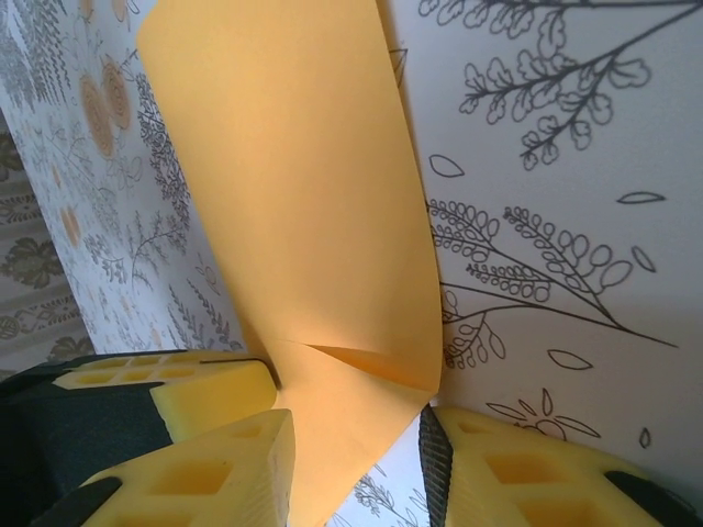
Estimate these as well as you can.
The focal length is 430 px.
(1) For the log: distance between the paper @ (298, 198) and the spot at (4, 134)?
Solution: ~61.8 centimetres
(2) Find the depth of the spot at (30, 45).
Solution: ~27.0 centimetres
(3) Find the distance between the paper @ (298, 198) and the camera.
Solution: ~10.3 centimetres
